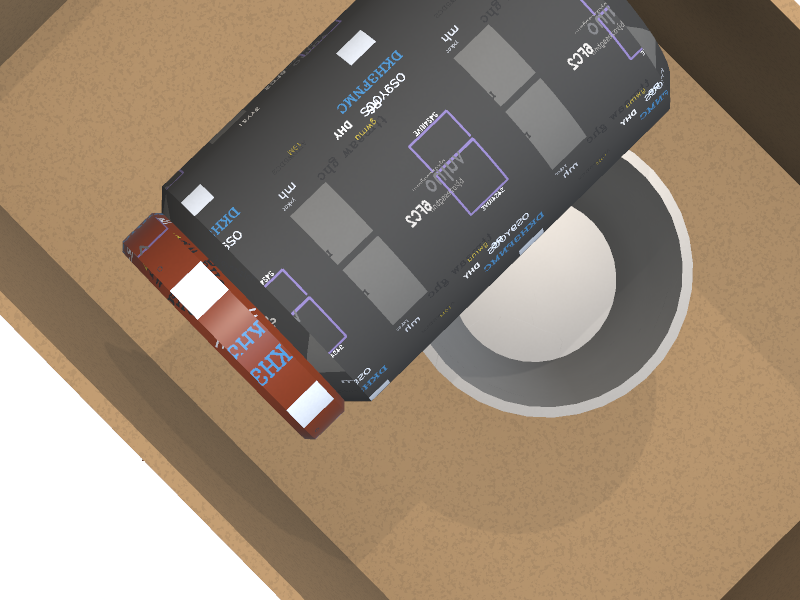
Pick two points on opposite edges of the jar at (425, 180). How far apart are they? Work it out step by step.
Physical size ≈ 8.0 cm
Edges: (301, 52), (509, 265)
Apparent size = √((509 − 301)² + (265 − 52)²) = 298 px
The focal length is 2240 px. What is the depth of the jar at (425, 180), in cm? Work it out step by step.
Distance = focal length × physical size ÷ apparent size = 2240 × 8.0 ÷ 298 = 60.1 cm
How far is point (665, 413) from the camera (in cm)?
73.4
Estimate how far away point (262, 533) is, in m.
0.606
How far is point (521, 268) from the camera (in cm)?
73.2
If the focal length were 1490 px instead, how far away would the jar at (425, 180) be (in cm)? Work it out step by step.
Distance = focal length × physical size ÷ apparent size = 1490 × 8.0 ÷ 298 = 40.0 cm
